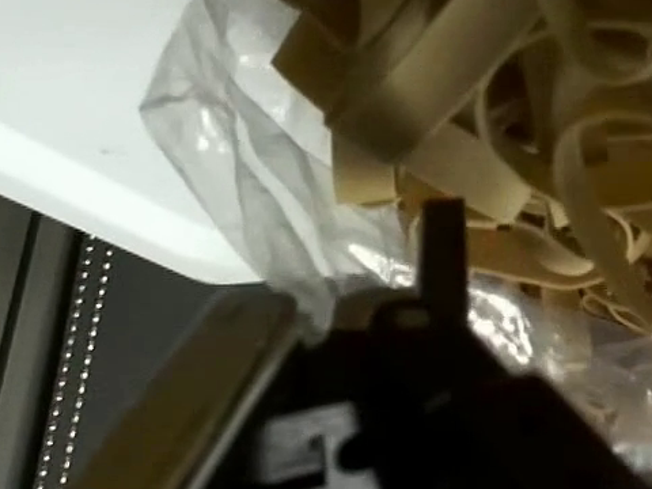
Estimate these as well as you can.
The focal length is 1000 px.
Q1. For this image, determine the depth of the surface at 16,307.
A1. It's 0.462 m away.

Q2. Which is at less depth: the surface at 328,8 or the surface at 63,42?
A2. The nearer one is the surface at 328,8.

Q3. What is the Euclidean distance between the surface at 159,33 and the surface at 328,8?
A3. I'd say 0.105 m.

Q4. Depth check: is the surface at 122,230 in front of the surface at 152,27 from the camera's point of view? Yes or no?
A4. no

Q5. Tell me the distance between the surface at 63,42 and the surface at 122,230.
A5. 0.178 m or so.

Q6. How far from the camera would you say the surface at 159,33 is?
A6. Approximately 0.274 m.

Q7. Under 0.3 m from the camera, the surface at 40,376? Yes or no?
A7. no

